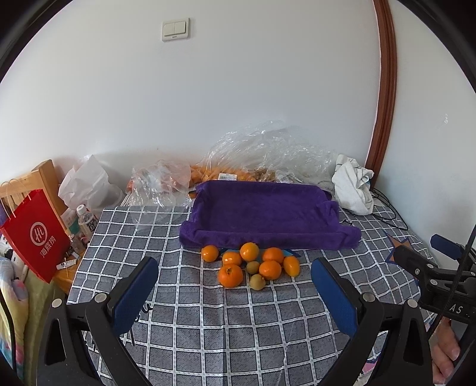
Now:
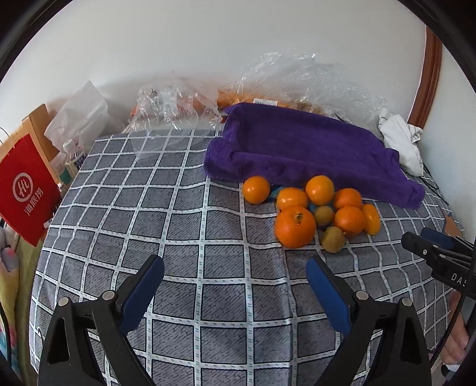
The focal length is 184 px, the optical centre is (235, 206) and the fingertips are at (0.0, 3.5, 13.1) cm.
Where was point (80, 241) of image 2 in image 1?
[105, 283]
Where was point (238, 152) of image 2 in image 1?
[199, 230]
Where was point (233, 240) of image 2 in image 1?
[195, 283]
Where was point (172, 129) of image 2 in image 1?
[158, 207]
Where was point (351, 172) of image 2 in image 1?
[280, 235]
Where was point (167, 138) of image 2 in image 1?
[155, 214]
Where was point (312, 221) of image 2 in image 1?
[240, 272]
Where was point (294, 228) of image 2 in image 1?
[226, 277]
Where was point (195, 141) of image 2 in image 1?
[175, 217]
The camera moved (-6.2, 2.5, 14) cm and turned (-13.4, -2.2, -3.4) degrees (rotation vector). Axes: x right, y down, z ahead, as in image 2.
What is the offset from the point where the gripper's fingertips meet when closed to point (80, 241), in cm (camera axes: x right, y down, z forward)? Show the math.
In image 1: (105, 283)
Lens distortion: too large to triangulate
Depth by eye: about 15.4 cm
Right of the camera: about -18.1 cm
Down from the camera: about 4.2 cm
From the fingertips = (right, down, depth) - fingertips = (-18.1, 4.2, 15.4) - (0.0, 3.5, 13.1) = (-18.1, 0.7, 2.3) cm
Between the fingers? no
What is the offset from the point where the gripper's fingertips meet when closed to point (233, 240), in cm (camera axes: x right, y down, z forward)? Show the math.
In image 1: (195, 283)
Lens distortion: too large to triangulate
Depth by eye: about 17.7 cm
Right of the camera = (x - centre x) * depth / focal length = (233 - 235) * 17.7 / 184 = -0.2 cm
Down from the camera = (y - centre y) * depth / focal length = (240 - 206) * 17.7 / 184 = 3.3 cm
From the fingertips = (right, down, depth) - fingertips = (-0.2, 3.3, 17.7) - (0.0, 3.5, 13.1) = (-0.2, -0.2, 4.6) cm
Between the fingers? no
